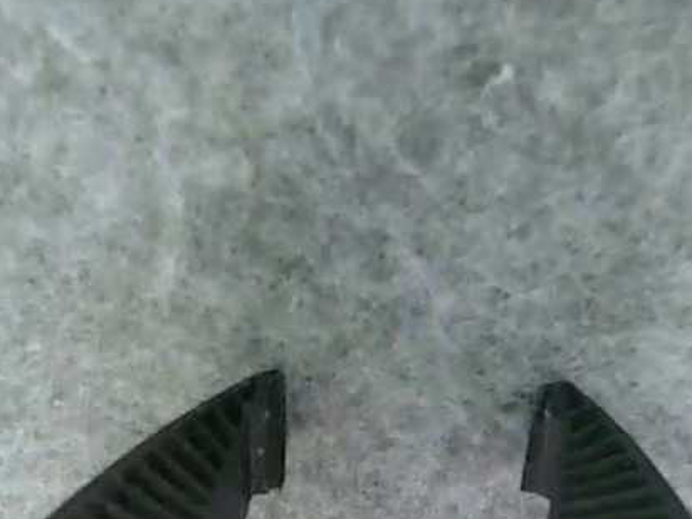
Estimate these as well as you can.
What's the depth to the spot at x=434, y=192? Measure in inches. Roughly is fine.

about 4 in

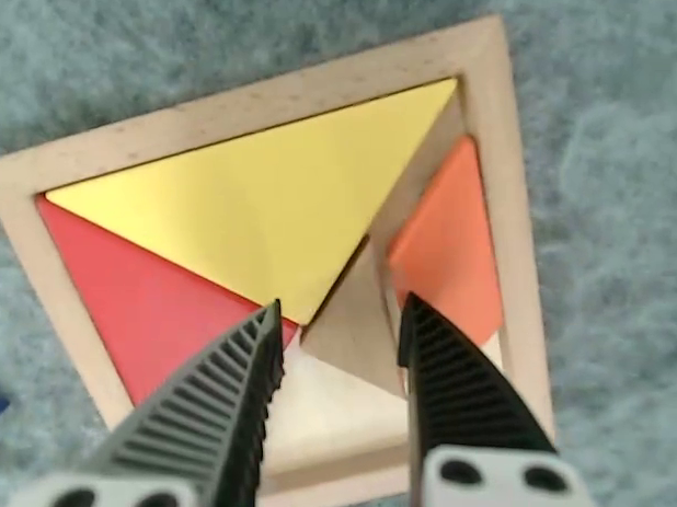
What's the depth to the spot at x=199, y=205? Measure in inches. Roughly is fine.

about 4 in

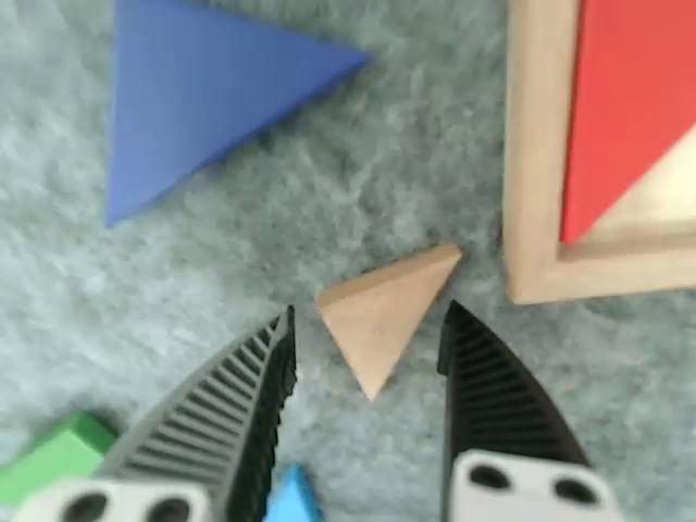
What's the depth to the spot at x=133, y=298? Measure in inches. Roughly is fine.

about 5 in

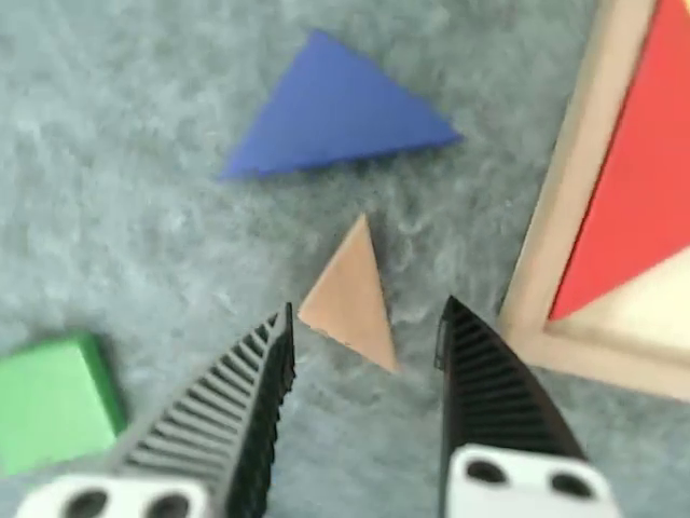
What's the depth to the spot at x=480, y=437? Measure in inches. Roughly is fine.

about 3 in

